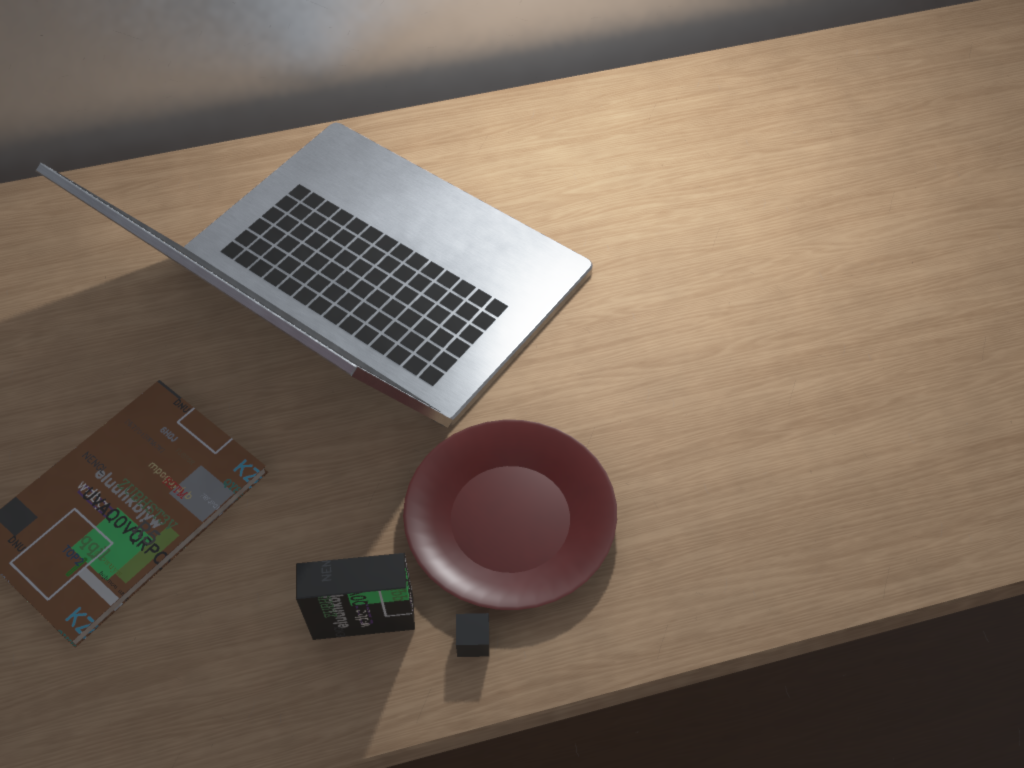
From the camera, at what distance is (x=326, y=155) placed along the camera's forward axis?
1142 millimetres

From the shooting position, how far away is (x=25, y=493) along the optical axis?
0.92 m

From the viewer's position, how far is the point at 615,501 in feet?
2.97

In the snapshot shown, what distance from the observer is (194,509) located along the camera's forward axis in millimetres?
912

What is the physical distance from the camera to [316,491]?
93.4 centimetres

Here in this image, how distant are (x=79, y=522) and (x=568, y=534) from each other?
0.40 m

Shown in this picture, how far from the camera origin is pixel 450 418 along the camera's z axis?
3.137ft

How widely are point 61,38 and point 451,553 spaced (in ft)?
2.06

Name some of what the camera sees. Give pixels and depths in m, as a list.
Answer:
- block (472,635): 0.835 m
- book (120,509): 0.912 m

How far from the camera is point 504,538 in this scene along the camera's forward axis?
0.90m

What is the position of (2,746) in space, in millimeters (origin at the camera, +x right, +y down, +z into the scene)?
(-374, 266, 815)

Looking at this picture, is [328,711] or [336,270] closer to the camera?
[328,711]

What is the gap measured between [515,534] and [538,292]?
24.8cm

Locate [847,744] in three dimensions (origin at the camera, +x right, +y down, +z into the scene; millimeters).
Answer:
(501, 538, 1659)

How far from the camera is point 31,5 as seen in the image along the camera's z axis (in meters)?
1.03

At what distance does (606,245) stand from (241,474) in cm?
41.3

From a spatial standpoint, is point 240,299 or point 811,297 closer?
point 240,299

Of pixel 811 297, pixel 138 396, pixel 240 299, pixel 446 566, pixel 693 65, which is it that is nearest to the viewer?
pixel 240 299
